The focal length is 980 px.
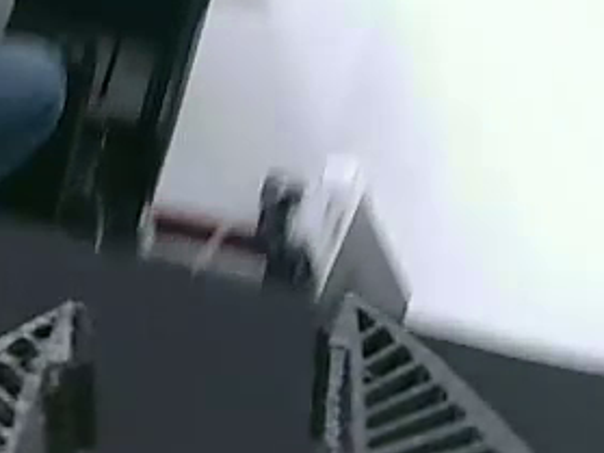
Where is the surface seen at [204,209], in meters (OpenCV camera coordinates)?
(-0.197, -0.034, 2.000)

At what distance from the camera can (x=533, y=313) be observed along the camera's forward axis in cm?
131.1

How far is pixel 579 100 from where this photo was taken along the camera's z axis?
4.142 ft

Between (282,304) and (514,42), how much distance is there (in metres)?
0.934

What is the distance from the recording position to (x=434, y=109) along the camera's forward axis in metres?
1.506

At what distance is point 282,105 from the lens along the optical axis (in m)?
1.847

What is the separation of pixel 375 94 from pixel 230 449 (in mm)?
1270

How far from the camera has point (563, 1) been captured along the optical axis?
1.291m

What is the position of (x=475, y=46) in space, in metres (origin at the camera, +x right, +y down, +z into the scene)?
(0.244, -0.256, 1.432)

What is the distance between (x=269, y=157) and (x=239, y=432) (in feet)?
4.866

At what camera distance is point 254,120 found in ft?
6.200

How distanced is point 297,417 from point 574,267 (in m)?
0.867

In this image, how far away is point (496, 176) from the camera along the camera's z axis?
1.381 m

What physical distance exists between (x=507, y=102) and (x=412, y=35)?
0.250 metres

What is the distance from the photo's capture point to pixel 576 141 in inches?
49.55

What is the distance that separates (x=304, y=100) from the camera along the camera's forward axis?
181.2 centimetres

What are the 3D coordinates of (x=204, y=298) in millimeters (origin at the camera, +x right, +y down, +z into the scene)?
(-50, 37, 506)
